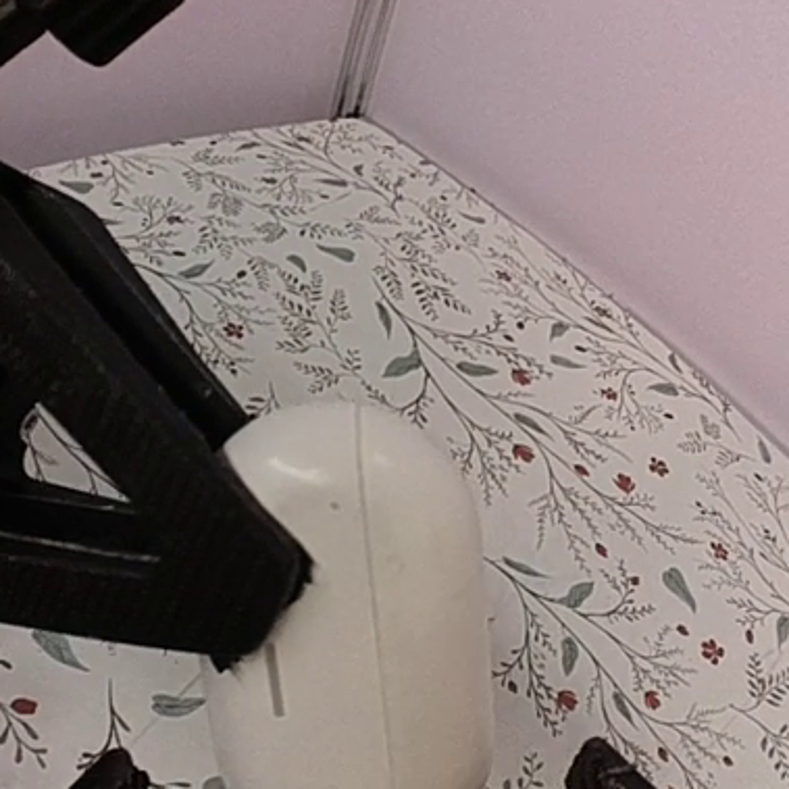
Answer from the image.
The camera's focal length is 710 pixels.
Should a centred tool travel away from or towards the right side of the frame to grab the floral cloth at pixel <696, 611>? towards
Which side edge, right or left, would the floral cloth at pixel <696, 611> leave the frame through if it took the longest horizontal path out? left
